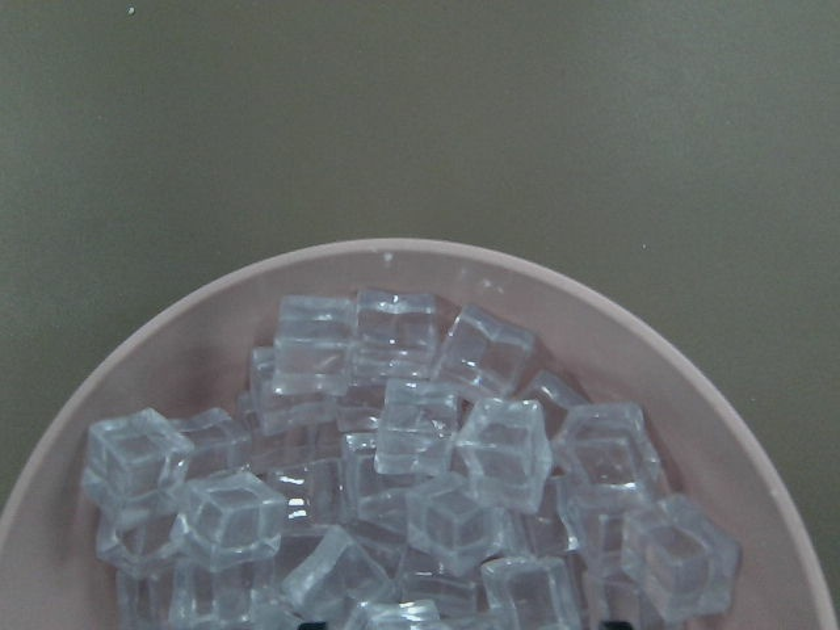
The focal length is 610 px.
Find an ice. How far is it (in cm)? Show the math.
Location: (503, 446)
Opposite edges: (500, 505), (507, 401)
Apparent size = sqrt((507 - 500)^2 + (505 - 401)^2) = 104 px
Physical size ≈ 3.0 cm
Distance from the camera = focal length * physical size / apparent size = 610 * 3.0 / 104 = 17.6 cm
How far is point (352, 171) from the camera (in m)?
0.273
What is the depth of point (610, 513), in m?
0.176
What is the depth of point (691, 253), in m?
0.247
